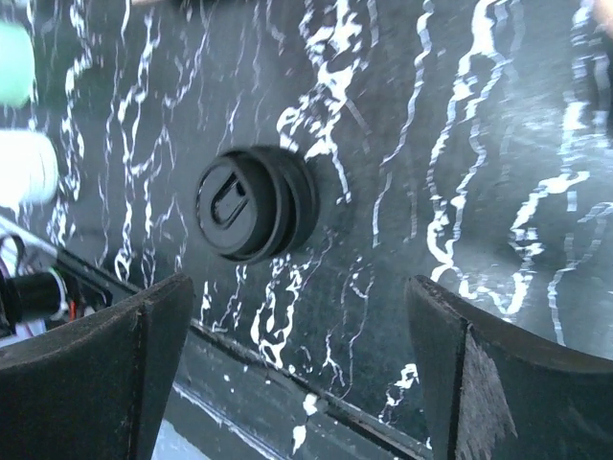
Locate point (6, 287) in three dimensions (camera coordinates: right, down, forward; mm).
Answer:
(-338, 64, 472)

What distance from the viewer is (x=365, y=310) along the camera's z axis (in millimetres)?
312

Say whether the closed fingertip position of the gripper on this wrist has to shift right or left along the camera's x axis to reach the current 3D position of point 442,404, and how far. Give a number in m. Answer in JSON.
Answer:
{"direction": "right", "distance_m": 0.039}

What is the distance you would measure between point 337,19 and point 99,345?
28.6cm

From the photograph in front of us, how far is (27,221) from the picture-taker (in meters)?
0.588

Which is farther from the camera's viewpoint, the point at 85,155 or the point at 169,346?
the point at 85,155

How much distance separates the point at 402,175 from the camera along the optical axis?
0.939 ft

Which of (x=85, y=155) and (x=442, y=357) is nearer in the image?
(x=442, y=357)

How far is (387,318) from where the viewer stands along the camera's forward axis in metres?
0.302

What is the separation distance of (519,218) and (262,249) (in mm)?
169

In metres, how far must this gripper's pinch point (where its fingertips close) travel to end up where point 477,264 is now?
0.162

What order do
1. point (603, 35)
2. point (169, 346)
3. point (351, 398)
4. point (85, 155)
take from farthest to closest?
point (85, 155) → point (351, 398) → point (603, 35) → point (169, 346)

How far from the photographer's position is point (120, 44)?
43.8 centimetres

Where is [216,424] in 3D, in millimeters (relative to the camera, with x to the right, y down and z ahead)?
(-89, 194, 414)

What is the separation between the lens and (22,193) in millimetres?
506

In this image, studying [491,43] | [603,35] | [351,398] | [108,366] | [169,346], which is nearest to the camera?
[108,366]

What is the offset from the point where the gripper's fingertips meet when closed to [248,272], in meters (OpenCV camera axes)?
(-0.048, 0.019, 0.223)

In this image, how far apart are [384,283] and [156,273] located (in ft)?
0.846

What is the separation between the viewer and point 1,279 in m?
0.461

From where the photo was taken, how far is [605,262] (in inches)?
8.90

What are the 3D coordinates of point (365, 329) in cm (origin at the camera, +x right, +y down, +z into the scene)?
(4.5, 7.5, 31.3)

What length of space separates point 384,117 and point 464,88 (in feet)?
0.181

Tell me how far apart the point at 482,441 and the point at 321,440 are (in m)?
0.299

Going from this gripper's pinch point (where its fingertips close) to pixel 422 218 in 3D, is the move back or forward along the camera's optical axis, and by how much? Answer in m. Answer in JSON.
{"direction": "forward", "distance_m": 0.132}

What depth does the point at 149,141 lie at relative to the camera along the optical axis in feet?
1.400

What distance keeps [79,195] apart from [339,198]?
1.173 feet
